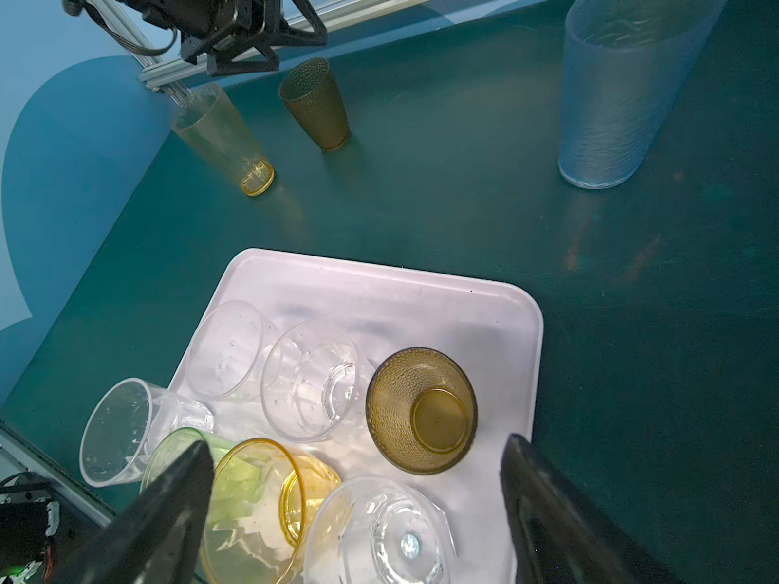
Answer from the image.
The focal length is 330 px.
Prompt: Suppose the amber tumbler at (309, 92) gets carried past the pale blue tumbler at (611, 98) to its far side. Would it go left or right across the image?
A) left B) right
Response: B) right

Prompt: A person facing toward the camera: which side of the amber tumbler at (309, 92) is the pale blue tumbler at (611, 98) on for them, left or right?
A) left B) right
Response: A) left

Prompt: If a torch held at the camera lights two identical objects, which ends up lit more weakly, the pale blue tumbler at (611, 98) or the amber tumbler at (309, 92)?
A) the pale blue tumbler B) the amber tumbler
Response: B) the amber tumbler

